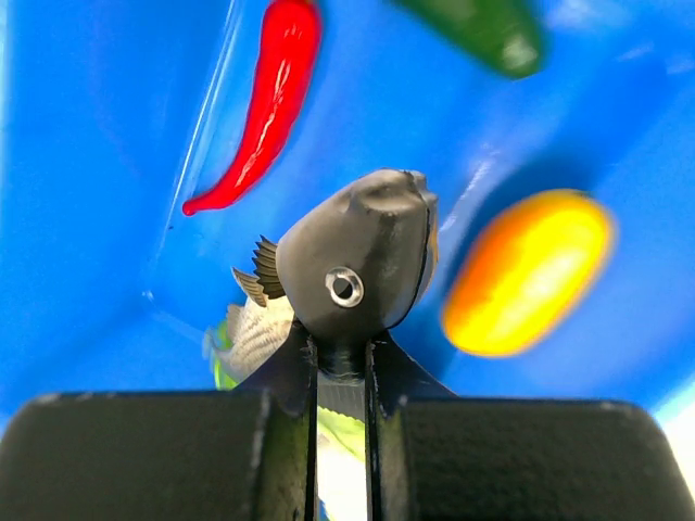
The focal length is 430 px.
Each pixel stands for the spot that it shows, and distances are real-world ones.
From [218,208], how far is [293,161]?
0.209 ft

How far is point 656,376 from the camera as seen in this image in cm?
27.3

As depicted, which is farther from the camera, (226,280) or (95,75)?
(226,280)

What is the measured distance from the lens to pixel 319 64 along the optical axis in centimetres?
24.1

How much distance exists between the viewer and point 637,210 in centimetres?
23.4

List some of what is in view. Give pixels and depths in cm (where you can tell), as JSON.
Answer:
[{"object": "leafy vegetable", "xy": [345, 431]}, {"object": "blue tray", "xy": [98, 163], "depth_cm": 21.5}]

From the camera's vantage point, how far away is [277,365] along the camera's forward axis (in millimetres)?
92

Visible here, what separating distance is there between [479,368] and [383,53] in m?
0.214

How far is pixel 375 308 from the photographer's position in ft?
0.326

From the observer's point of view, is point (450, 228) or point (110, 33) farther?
point (450, 228)

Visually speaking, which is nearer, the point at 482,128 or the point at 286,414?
the point at 286,414

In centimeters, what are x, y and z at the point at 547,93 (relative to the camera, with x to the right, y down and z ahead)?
(10.6, -8.7, 22.2)

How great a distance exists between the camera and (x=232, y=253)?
0.310 m

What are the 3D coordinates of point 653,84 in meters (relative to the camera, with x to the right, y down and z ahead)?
(0.154, -0.087, 0.209)

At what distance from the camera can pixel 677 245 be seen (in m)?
0.238

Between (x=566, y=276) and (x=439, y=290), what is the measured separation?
8.6 cm

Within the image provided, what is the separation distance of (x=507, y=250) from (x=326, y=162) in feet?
0.399

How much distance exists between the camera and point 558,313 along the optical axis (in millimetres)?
227
